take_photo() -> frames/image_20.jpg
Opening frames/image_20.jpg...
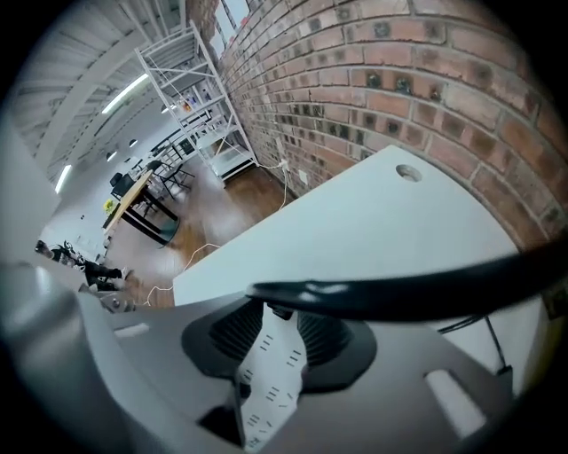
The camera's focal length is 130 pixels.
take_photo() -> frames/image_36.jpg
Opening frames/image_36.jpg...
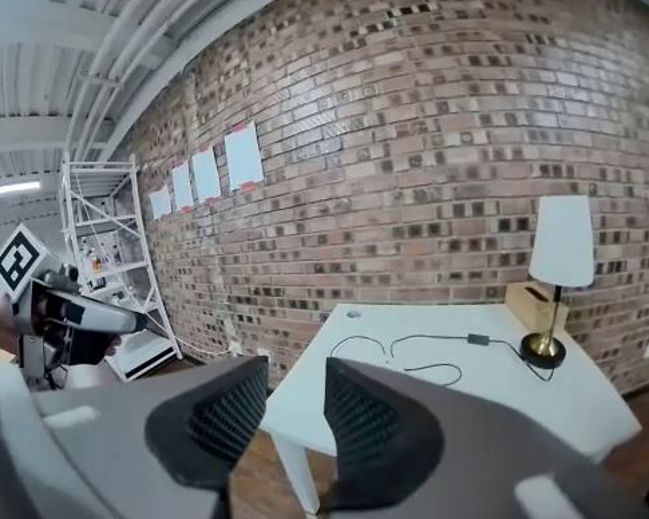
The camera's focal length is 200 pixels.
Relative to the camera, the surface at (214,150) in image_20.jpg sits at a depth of 2.05 meters.
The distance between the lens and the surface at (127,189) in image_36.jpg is 1.41 meters.
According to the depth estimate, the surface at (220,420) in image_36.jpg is 0.06 meters from the camera.
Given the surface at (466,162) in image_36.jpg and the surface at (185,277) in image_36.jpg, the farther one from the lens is the surface at (185,277) in image_36.jpg.
